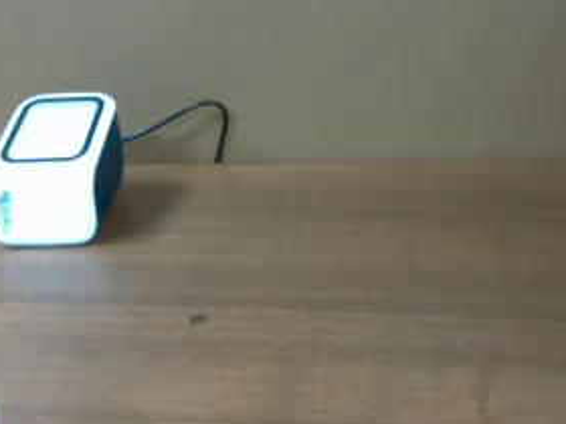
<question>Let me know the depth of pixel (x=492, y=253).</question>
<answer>roughly 0.476 metres</answer>
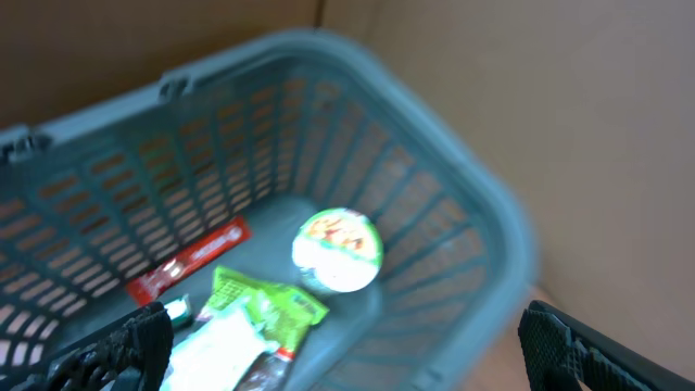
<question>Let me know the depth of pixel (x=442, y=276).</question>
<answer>roughly 0.353 metres</answer>
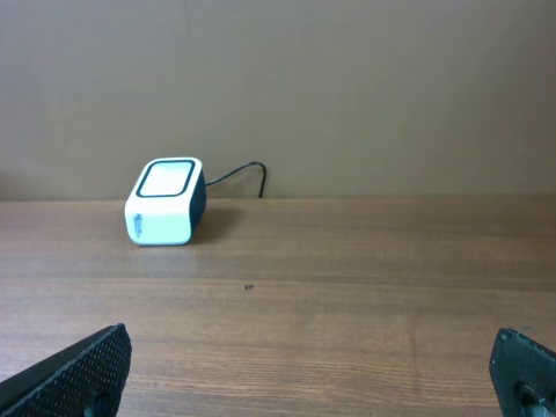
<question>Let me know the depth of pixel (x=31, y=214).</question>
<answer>roughly 0.670 metres</answer>
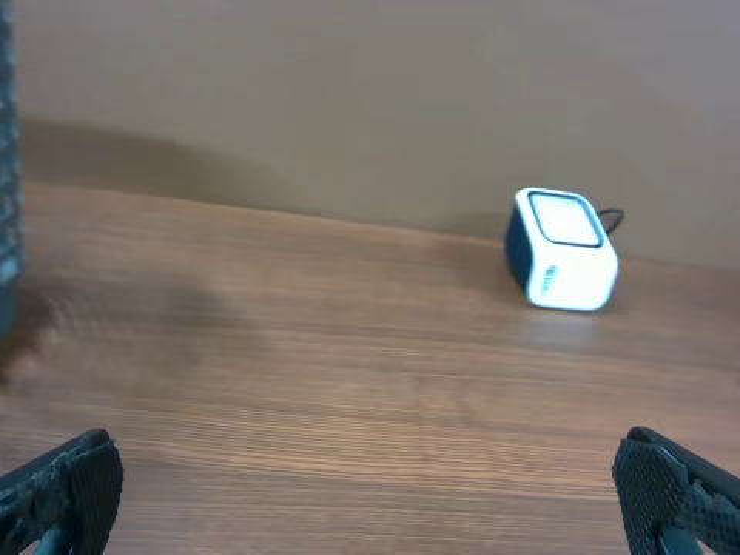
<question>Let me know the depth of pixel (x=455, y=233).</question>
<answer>roughly 0.650 metres</answer>
